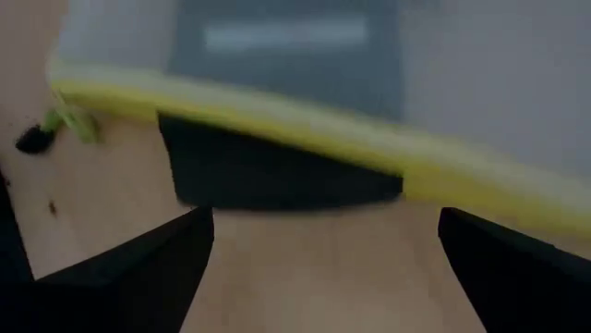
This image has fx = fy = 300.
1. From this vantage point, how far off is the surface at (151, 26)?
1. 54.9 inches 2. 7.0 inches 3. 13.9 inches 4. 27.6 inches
2
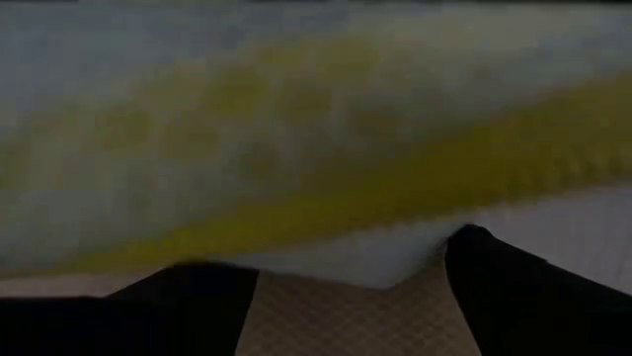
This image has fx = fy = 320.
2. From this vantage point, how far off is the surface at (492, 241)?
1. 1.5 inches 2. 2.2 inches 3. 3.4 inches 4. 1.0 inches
3
